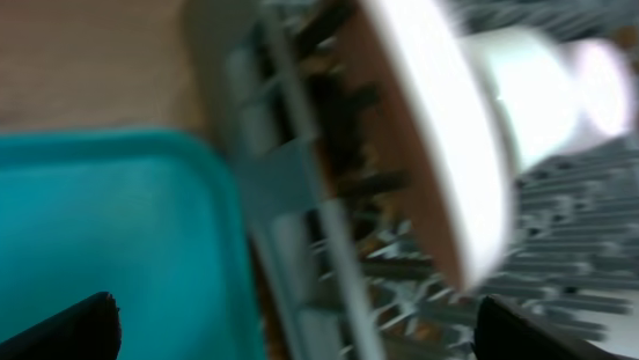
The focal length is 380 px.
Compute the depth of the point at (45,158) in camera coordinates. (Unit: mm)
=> It's 196 mm away.
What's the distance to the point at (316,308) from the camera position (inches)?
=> Maybe 7.8 in.
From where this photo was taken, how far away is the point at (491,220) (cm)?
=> The point at (491,220) sits about 12.0 cm away.
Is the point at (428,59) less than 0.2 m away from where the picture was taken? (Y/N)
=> Y
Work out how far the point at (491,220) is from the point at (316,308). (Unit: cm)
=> About 11.0 cm apart.
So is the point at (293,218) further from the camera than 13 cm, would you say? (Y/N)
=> Y
